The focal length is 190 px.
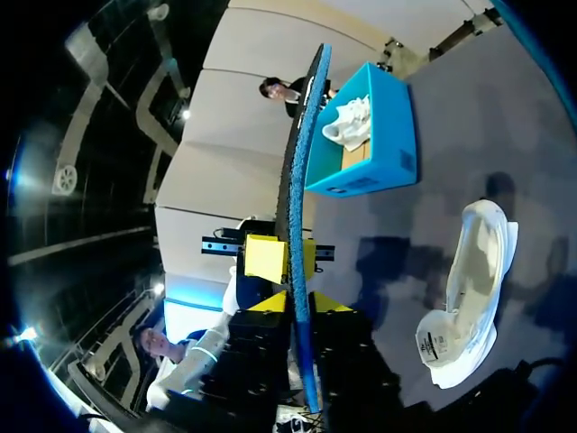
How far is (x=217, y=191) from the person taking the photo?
4.938 feet

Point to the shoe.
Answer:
[469, 289]

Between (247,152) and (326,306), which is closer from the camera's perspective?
(326,306)

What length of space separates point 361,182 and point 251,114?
163.3 centimetres

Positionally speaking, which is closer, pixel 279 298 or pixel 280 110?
pixel 279 298

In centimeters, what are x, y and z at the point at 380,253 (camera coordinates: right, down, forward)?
(20.3, 7.9, 44.8)

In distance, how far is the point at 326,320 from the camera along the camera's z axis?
0.264 ft

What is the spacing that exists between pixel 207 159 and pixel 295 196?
1.812 meters

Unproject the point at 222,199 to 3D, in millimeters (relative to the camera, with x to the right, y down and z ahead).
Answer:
(-664, -187, 1503)

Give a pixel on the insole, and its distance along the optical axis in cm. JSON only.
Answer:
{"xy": [302, 162], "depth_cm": 8.0}

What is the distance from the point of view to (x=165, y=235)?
142.3 centimetres

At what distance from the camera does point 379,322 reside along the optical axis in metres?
0.393

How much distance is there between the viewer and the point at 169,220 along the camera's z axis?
53.68 inches

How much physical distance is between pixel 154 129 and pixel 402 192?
5347 millimetres

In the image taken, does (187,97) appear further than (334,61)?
Yes

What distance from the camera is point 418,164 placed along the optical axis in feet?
1.169

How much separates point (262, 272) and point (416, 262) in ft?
1.160

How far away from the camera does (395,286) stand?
0.378 metres

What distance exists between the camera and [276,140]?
5.774ft
